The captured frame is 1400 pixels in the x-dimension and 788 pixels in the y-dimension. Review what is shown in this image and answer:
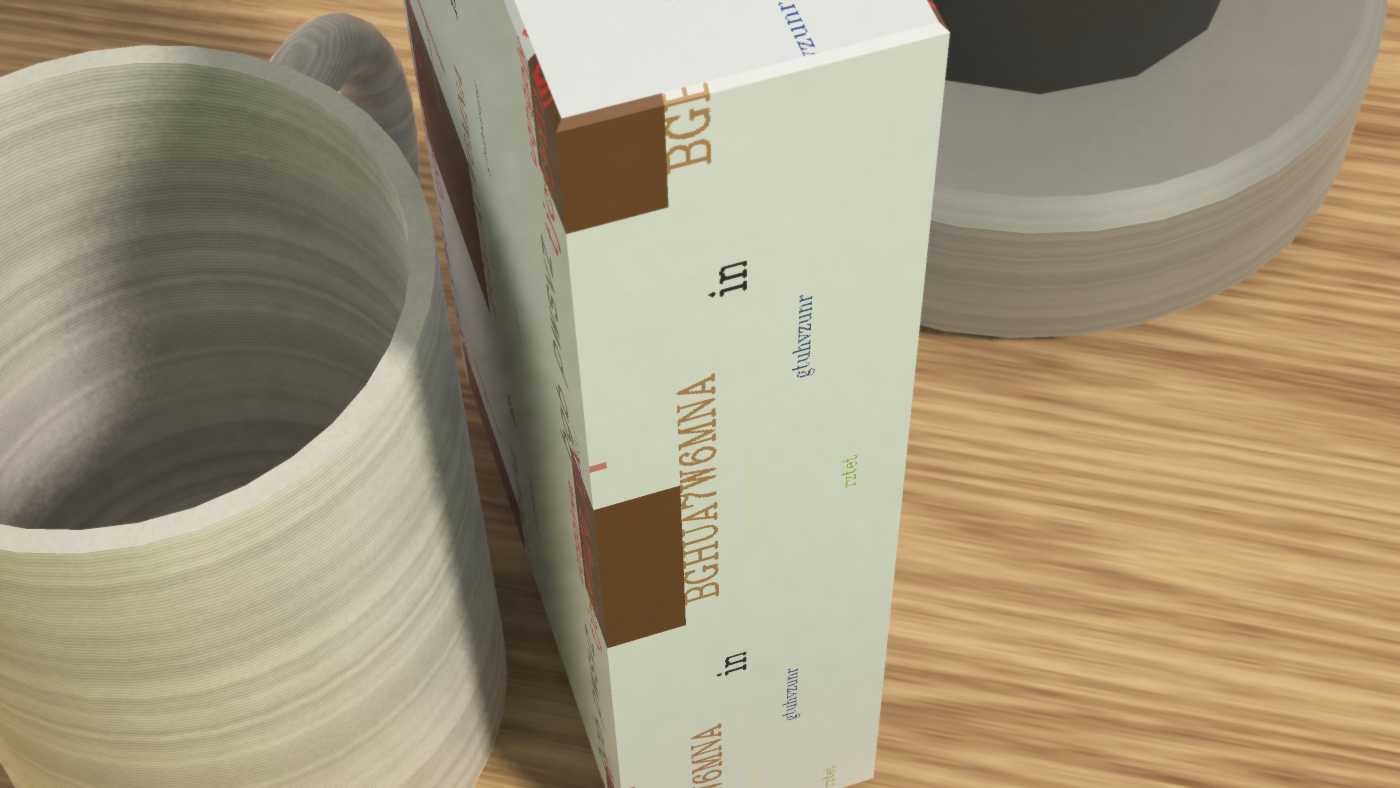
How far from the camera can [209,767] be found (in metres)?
0.287

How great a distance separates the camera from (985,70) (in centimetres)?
36.6

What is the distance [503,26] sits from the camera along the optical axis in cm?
21.9

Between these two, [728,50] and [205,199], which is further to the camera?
[205,199]

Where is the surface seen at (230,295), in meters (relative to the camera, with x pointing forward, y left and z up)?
(0.324, 0.067, 0.014)

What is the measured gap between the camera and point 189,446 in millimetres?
352

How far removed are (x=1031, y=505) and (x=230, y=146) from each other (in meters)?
0.141

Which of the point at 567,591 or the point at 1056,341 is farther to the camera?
the point at 1056,341

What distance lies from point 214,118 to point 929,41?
0.388 feet

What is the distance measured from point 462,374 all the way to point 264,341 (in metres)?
0.053

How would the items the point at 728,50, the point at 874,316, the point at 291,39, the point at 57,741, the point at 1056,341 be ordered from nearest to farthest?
the point at 728,50
the point at 874,316
the point at 57,741
the point at 291,39
the point at 1056,341

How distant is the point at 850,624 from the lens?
0.968ft

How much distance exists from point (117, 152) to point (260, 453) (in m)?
0.072

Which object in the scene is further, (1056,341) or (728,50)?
(1056,341)

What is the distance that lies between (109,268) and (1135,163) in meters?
0.157

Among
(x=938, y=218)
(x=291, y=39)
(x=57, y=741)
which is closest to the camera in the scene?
(x=57, y=741)

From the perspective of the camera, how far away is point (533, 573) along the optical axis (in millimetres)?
356

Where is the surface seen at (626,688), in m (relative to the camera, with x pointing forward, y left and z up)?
(0.289, 0.009, -0.037)

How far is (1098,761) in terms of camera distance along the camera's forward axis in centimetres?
33.7

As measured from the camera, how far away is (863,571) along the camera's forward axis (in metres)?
0.285

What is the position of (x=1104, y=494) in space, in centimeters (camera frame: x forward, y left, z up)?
(36.4, -6.5, -1.6)

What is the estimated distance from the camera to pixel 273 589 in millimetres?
261

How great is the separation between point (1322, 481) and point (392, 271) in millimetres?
158
